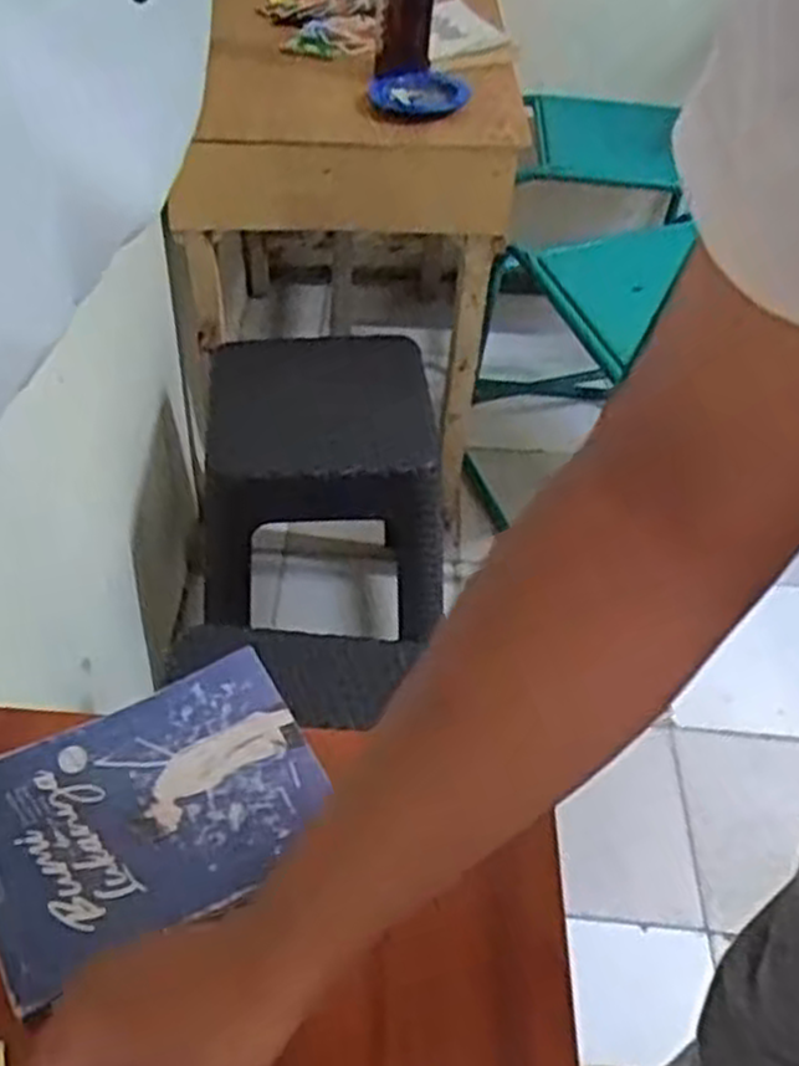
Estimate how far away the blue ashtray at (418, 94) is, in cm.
129.5
